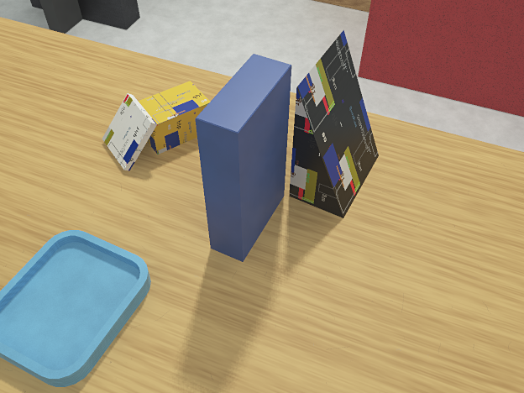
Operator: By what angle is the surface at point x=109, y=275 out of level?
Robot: 0 deg
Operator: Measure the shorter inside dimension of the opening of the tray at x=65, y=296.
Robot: 4 inches
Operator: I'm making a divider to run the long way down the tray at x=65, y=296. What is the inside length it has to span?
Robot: 5 inches
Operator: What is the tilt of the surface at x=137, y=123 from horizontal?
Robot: 49 deg
